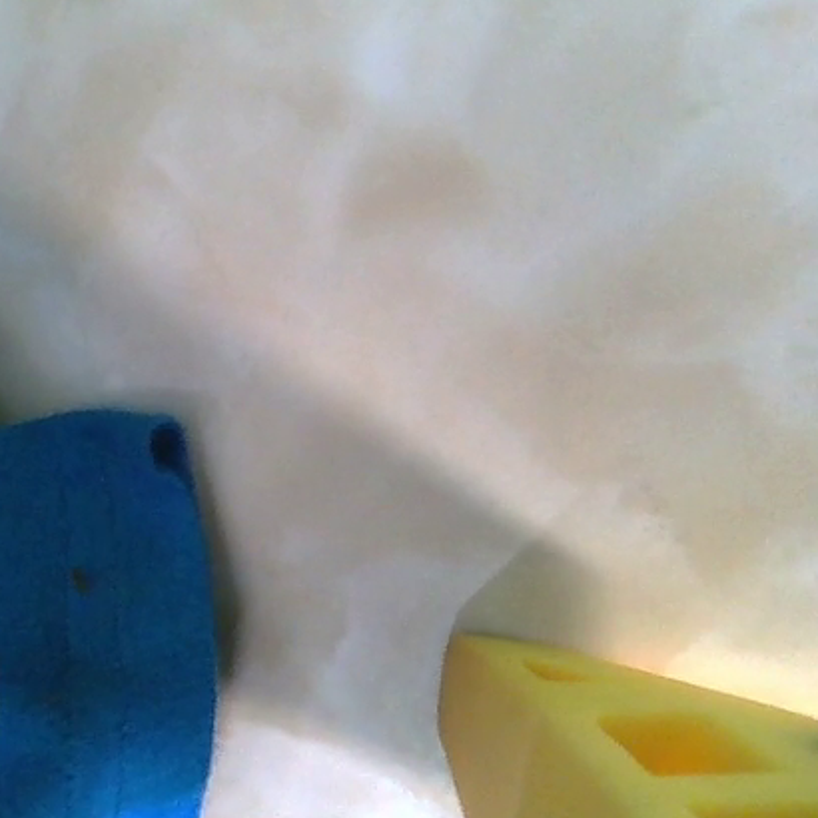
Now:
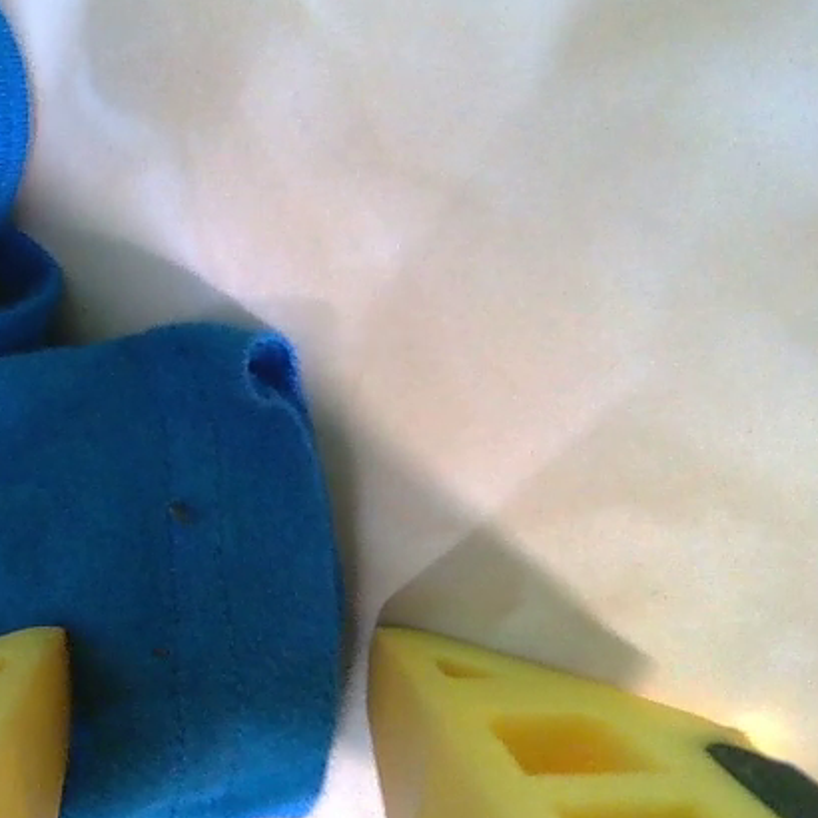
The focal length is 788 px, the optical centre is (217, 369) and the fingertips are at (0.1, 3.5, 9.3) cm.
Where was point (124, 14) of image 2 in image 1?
[22, 165]
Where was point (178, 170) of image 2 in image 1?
[71, 286]
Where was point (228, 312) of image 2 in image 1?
[127, 400]
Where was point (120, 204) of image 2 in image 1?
[19, 313]
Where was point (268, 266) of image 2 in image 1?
[160, 362]
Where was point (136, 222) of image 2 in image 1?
[34, 328]
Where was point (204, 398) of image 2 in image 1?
[104, 473]
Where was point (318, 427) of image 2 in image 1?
[204, 499]
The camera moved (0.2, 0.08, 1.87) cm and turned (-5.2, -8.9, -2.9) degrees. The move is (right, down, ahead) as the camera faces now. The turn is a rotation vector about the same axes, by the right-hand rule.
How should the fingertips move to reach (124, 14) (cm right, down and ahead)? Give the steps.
In image 1: (22, 165)
Lens distortion: small
Corrected for the turn = (22, 165) rotated by (5.2, 8.9, 2.9) degrees = (157, 86)
Shift in y = 86 - 14 = 72 px
Pixels from centre = 86 - 369 = -283 px
Depth = (focal length * move down - pixels from centre * move ahead) / shift = (788 * 0.08 - (-283) * 1.87) / 72 = (63.04 - (-529.21)) / 72 = 592.25 / 72 = 8.2 cm
Right of the camera = (x - centre x) * depth / focal length = (124 - 217) * 8.2 / 788 = -1.0 cm
Down from the camera = (y - centre y) * depth / focal length = (14 - 369) * 8.2 / 788 = -3.7 cm
From the fingertips = (right, down, depth) - fingertips = (-1.0, -3.7, 8.2) - (0.1, 3.5, 9.3) = (-1.1, -7.2, -1.1) cm
Between the fingers? no
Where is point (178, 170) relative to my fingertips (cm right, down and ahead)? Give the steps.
In image 1: (71, 286)
Lens distortion: small
Corrected for the turn = (71, 286) rotated by (5.2, 8.9, 2.9) degrees = (200, 210)
Shift in y = 210 - 170 = 40 px
Pixels from centre = 210 - 369 = -159 px
Depth = (focal length * move down - pixels from centre * move ahead) / shift = (788 * 0.08 - (-159) * 1.87) / 40 = (63.04 - (-297.33)) / 40 = 360.37 / 40 = 9.0 cm
Right of the camera = (x - centre x) * depth / focal length = (178 - 217) * 9.0 / 788 = -0.4 cm
Down from the camera = (y - centre y) * depth / focal length = (170 - 369) * 9.0 / 788 = -2.3 cm
From the fingertips = (right, down, depth) - fingertips = (-0.4, -2.3, 9.0) - (0.1, 3.5, 9.3) = (-0.5, -5.8, -0.3) cm
Between the fingers? no
